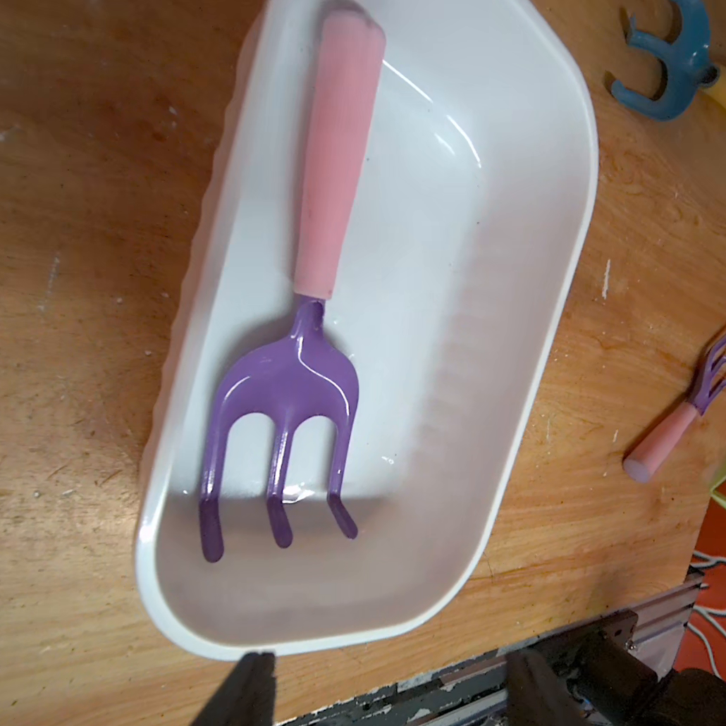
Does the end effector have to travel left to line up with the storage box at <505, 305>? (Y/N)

N

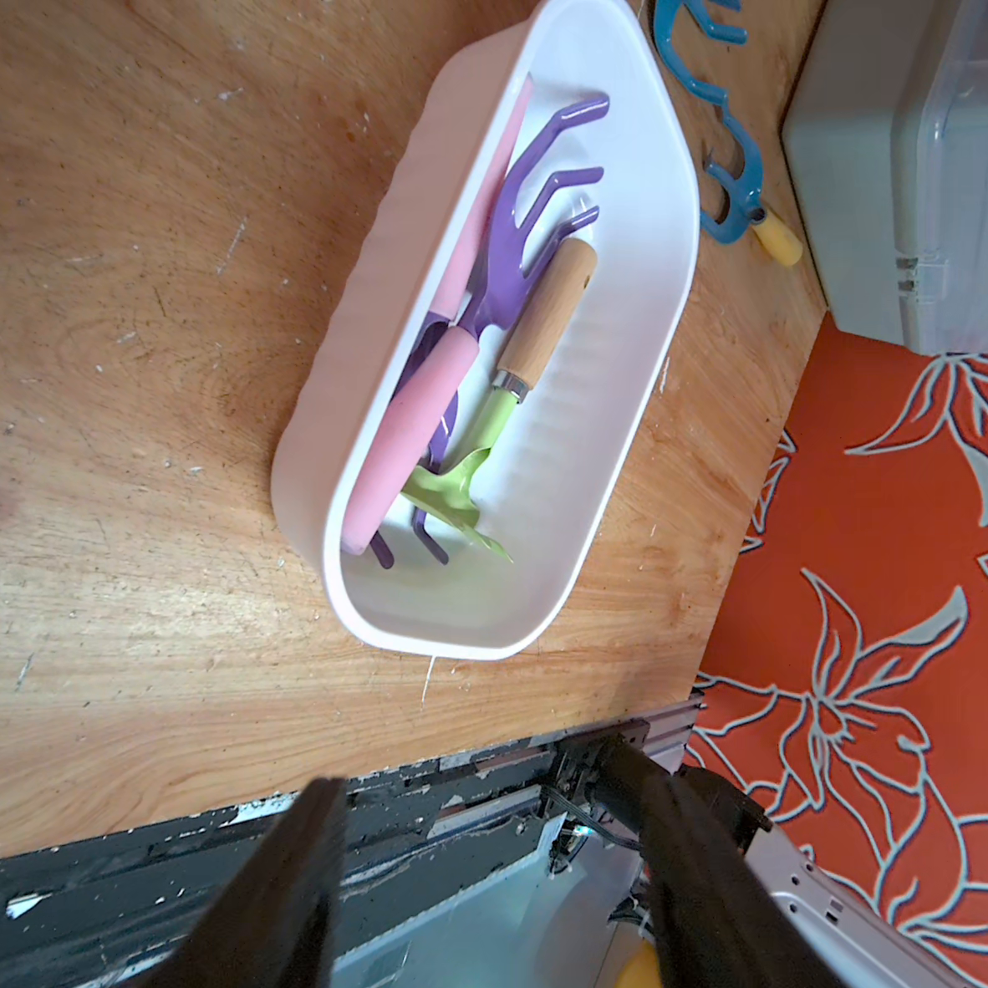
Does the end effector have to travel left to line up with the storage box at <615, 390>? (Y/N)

N

